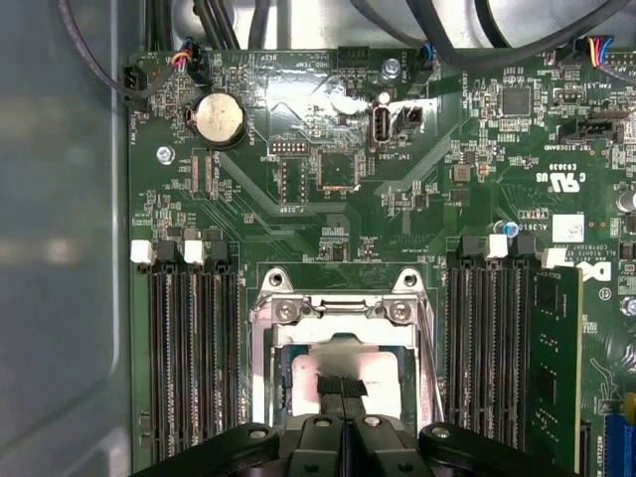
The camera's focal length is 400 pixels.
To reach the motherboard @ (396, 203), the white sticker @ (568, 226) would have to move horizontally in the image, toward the left.
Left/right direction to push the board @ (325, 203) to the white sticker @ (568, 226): right.
